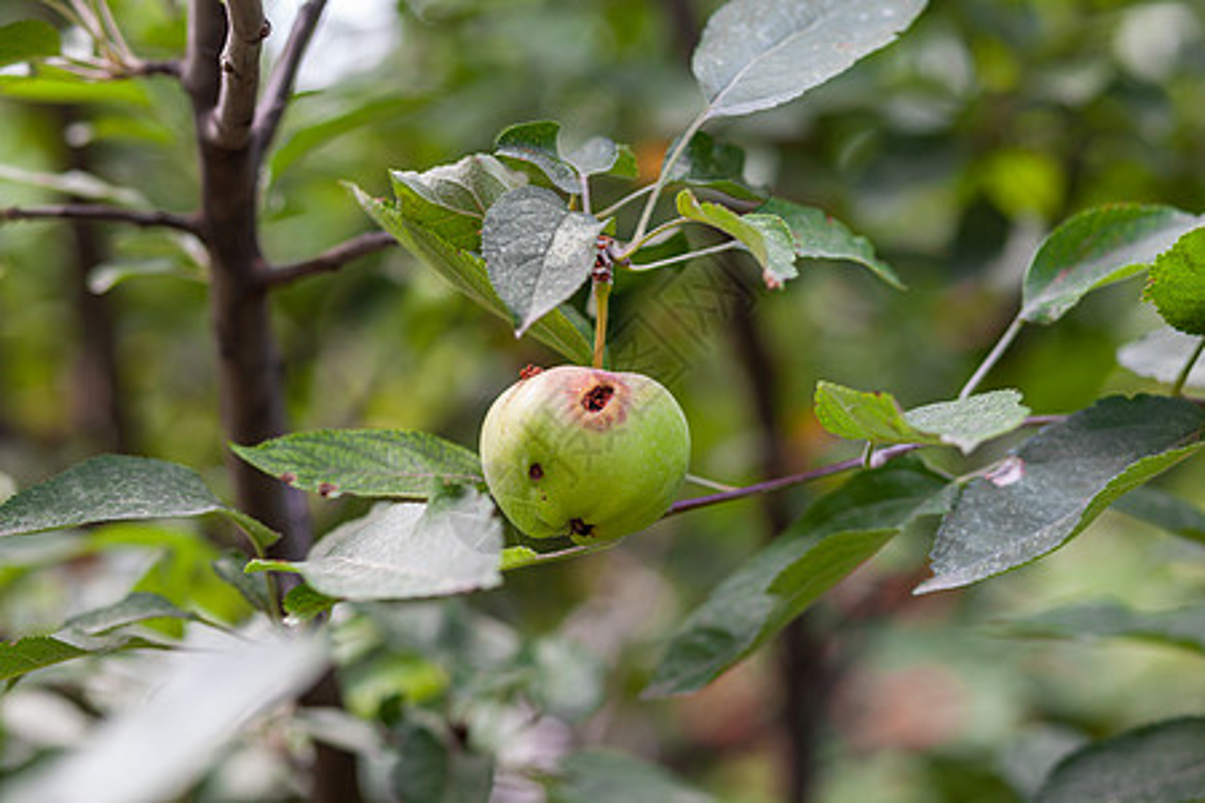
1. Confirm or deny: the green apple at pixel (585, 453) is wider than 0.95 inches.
Yes
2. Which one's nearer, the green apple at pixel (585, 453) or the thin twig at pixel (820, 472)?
The green apple
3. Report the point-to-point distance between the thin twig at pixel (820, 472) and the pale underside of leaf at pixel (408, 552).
5 inches
